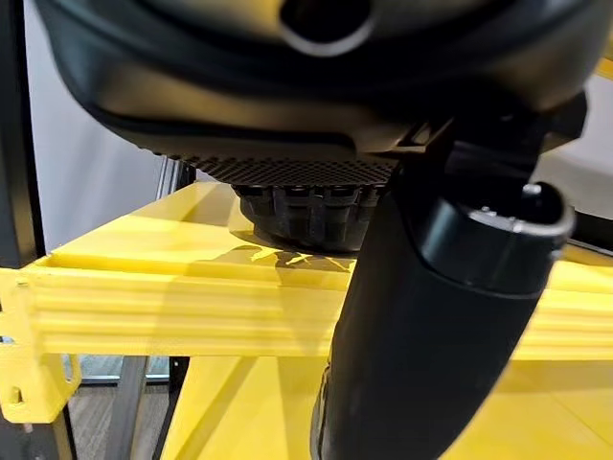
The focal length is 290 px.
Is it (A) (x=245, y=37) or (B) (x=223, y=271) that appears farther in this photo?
(B) (x=223, y=271)

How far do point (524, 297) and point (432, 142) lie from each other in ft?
0.114

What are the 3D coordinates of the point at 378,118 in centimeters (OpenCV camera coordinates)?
(1.1, -2.3, 5.3)

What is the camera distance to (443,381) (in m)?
0.065

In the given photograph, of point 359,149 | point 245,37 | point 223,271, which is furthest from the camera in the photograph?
point 223,271

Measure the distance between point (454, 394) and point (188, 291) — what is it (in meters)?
0.125

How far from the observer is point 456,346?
0.061 metres

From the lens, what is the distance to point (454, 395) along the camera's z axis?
6.6 centimetres

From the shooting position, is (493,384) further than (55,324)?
No

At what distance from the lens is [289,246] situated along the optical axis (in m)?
0.157

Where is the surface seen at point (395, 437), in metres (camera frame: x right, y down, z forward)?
(0.019, 0.050, 0.075)

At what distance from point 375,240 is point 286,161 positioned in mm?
28

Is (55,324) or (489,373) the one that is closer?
(489,373)

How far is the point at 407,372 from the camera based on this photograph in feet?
0.216

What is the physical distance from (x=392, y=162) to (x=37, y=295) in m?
0.177

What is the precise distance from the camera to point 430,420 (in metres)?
0.070

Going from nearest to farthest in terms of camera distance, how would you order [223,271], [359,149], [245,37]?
[245,37], [359,149], [223,271]

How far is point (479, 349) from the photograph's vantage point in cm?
6.1

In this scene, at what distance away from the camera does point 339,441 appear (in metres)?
0.084

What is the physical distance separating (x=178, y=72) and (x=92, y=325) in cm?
15.8

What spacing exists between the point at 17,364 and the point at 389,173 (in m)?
0.210

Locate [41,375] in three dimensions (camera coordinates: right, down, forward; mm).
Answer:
(-150, 71, 156)

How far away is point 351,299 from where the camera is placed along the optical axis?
0.076 m
